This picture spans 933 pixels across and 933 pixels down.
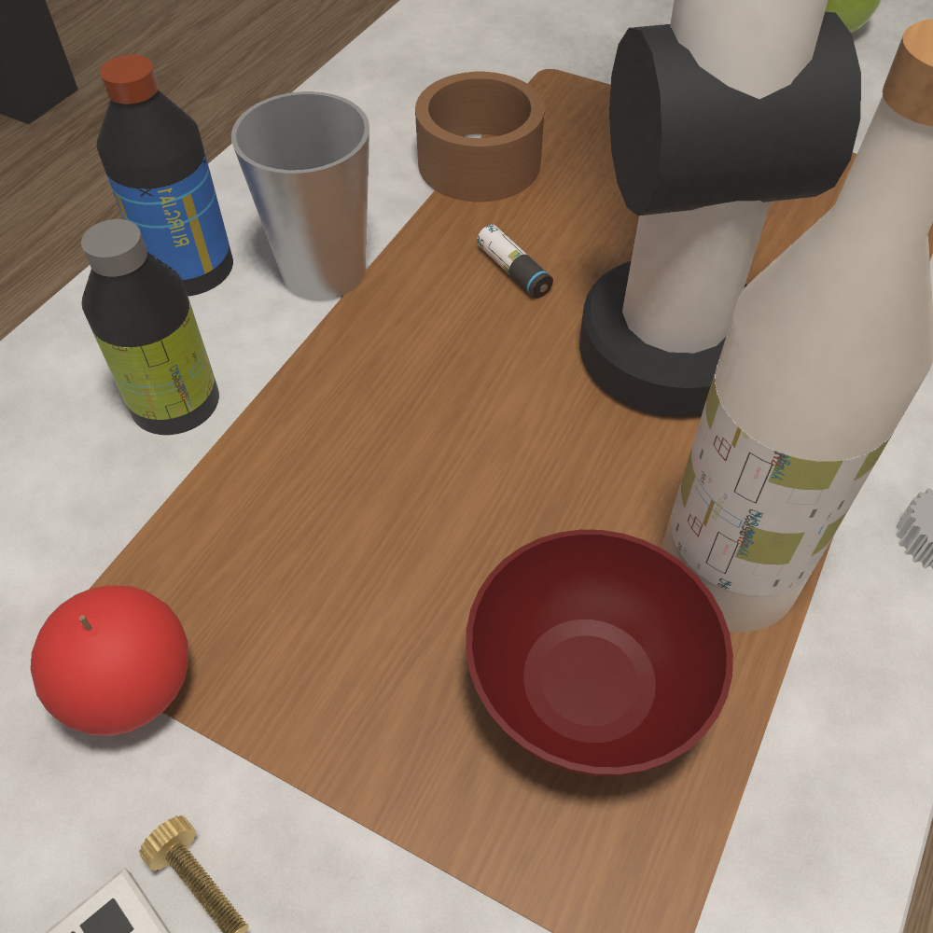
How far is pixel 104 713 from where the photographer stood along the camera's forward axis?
420 millimetres

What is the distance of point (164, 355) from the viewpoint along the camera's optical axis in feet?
1.719

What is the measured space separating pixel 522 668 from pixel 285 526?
0.158 metres

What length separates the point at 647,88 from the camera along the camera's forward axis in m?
0.439

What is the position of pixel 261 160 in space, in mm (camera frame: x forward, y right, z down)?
(604, -132, -197)

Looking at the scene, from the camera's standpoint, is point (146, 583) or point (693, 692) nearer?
point (693, 692)

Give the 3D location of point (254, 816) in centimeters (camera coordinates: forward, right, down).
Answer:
(43.9, -9.9, 16.4)

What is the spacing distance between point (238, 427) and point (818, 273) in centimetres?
36.3

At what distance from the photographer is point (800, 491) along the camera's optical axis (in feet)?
1.274

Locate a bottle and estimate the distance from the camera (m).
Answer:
(816, 369), 0.339 m

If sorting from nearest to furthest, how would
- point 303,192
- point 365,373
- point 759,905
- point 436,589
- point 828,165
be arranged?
point 759,905, point 828,165, point 436,589, point 303,192, point 365,373

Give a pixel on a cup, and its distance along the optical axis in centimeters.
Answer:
[313,200], 56.3 centimeters

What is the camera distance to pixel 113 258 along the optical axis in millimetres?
479

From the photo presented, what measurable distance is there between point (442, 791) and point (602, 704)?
89 mm

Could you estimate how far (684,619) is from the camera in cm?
46.8

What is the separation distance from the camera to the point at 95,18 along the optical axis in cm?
267.2

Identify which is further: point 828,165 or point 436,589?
point 436,589

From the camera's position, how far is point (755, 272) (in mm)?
655

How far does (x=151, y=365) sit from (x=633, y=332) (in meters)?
0.283
